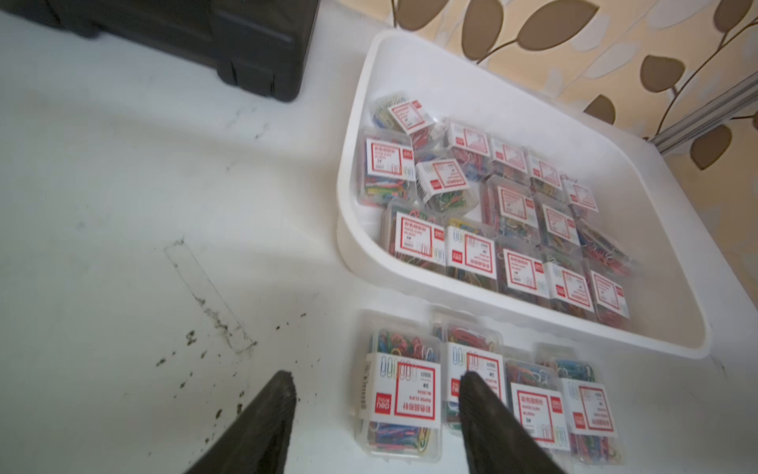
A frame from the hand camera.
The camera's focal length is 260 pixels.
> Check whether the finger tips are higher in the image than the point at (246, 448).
Yes.
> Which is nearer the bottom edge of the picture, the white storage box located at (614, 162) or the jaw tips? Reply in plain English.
The jaw tips are nearer the bottom of the picture than the white storage box located at (614, 162).
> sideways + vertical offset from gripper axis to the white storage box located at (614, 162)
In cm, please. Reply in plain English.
Depth aside, aligning with the white storage box needs a move of 31.0 centimeters to the right and 1.4 centimeters up.
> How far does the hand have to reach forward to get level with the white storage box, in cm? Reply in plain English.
Depth-wise, along the approach, the white storage box lies in front of the fingers by 28.6 centimeters.
